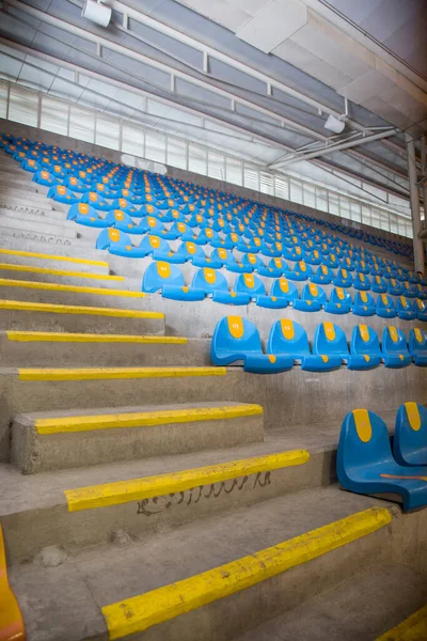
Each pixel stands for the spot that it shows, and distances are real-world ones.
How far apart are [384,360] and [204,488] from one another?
1719mm

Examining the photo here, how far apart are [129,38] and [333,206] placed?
7.78m

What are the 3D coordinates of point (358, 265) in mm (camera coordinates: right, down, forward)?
(2027, -770, 5648)

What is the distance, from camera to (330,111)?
6.67m

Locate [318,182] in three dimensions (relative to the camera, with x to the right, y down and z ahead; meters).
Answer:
(2.90, -3.81, 11.12)

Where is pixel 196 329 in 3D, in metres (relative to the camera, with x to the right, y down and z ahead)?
(-0.10, 0.05, 2.41)

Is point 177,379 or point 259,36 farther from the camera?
point 259,36

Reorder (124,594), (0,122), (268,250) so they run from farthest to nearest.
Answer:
(0,122) > (268,250) > (124,594)

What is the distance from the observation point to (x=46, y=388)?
1234 mm

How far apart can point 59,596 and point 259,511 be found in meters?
0.58

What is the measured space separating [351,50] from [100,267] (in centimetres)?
470

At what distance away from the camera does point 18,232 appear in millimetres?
2775

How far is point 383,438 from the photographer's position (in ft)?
4.99

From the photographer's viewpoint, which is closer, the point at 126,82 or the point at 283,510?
the point at 283,510

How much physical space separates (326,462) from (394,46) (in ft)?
19.6

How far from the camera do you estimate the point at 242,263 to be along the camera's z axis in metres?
3.73

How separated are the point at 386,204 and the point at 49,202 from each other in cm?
1064

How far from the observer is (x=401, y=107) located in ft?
20.4

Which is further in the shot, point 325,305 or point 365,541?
point 325,305

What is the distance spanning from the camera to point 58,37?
5.84 m

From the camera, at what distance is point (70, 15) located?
17.2ft

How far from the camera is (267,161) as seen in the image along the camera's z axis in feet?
32.4

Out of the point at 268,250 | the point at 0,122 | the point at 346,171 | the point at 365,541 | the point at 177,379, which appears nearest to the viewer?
the point at 365,541
